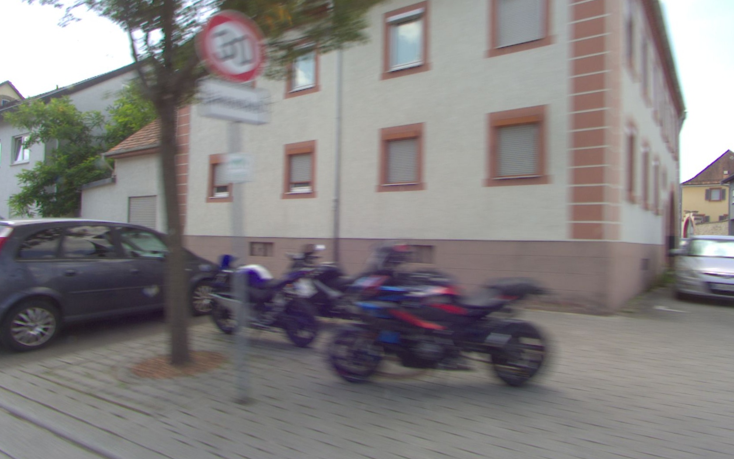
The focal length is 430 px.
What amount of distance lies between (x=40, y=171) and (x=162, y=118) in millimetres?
16216

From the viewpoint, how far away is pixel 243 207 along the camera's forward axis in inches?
498

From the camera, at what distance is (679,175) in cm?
1865

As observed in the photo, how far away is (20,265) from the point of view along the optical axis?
207 inches

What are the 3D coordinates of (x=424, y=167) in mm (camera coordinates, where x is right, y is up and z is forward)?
(1278, 1317, 9507)

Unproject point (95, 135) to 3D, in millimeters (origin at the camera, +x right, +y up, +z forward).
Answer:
(-13562, 4511, 21365)

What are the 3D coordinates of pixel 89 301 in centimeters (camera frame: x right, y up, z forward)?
(-381, -94, 588)

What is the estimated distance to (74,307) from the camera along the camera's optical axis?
5739 mm

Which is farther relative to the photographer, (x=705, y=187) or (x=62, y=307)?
(x=705, y=187)

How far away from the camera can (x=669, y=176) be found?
1556 centimetres

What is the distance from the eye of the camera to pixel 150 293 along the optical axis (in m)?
6.67

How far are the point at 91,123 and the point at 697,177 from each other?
69908mm

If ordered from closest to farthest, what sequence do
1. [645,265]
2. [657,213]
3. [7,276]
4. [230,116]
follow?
1. [230,116]
2. [7,276]
3. [645,265]
4. [657,213]

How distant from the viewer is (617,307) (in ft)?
25.8

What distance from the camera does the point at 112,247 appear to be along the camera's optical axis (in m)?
6.33

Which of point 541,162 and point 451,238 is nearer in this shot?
point 541,162

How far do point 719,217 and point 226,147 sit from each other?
2617 inches

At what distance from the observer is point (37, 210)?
20055 mm

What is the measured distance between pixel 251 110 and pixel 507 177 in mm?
6155

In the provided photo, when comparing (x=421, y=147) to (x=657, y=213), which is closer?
(x=421, y=147)

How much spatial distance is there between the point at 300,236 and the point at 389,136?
3518 millimetres

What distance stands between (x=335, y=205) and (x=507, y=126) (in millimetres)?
4460

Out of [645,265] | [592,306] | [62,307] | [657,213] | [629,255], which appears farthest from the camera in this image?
[657,213]
